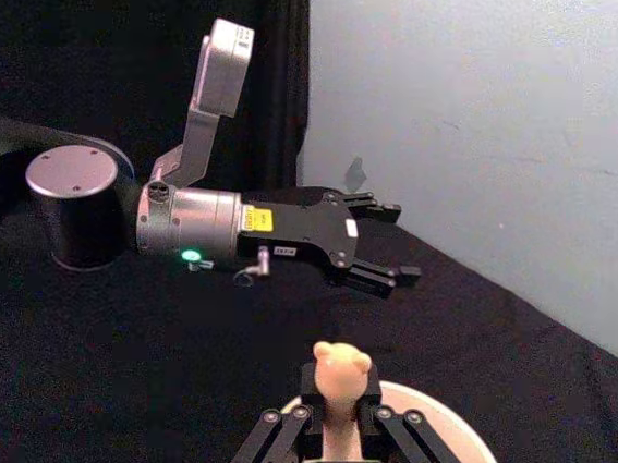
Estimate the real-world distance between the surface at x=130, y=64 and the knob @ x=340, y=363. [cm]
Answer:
88.3 cm
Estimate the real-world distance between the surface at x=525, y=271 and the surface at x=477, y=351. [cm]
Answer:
15.6 cm
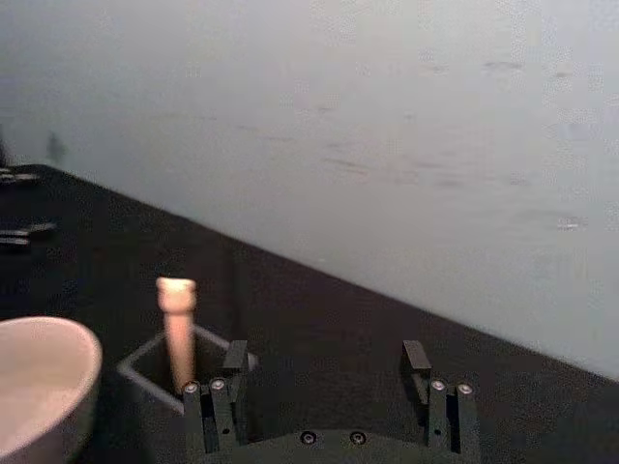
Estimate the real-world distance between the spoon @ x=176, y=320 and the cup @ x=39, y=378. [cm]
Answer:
19.4 cm
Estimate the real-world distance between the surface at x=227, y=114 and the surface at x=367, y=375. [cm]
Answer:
37.6 cm
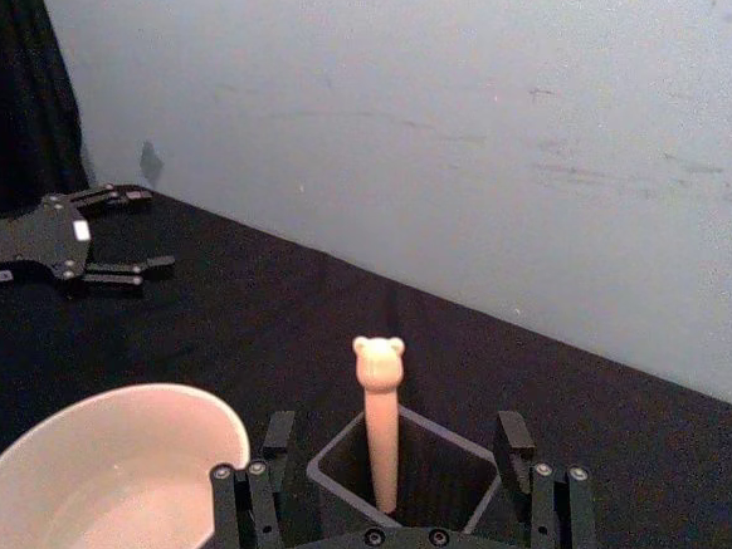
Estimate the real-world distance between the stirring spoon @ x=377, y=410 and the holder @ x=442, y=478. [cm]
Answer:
4.5 cm
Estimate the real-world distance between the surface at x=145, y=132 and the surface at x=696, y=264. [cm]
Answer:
74.6 cm
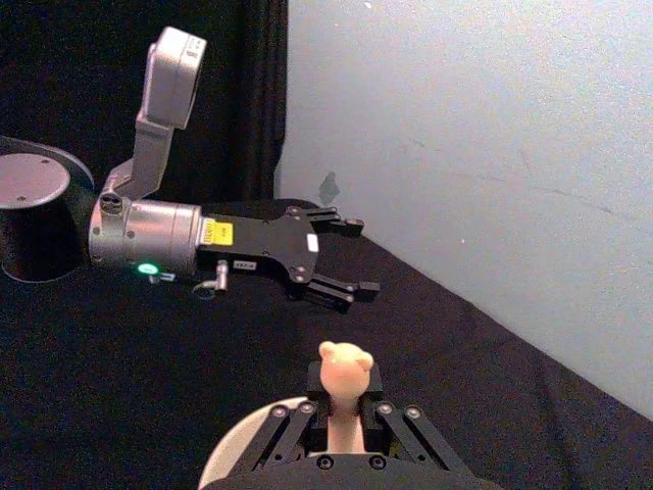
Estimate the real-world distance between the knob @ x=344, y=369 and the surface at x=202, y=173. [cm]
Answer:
86.8 cm
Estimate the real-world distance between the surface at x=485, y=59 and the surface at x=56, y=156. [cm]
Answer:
46.7 cm
